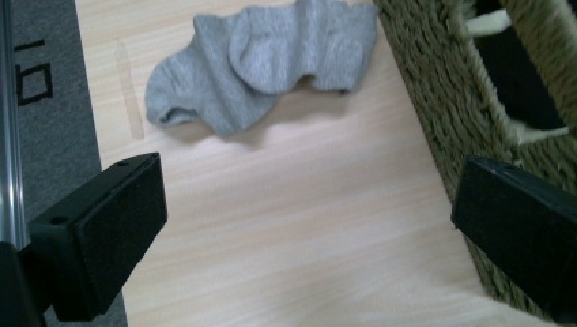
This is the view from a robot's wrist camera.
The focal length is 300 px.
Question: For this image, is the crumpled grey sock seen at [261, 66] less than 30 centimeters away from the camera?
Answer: Yes

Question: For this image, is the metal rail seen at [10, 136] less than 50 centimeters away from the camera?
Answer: No

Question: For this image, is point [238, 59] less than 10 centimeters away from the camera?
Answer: No

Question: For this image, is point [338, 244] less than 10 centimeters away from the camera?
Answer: No

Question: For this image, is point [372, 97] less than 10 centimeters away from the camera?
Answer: No

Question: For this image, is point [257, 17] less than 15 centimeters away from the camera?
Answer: No

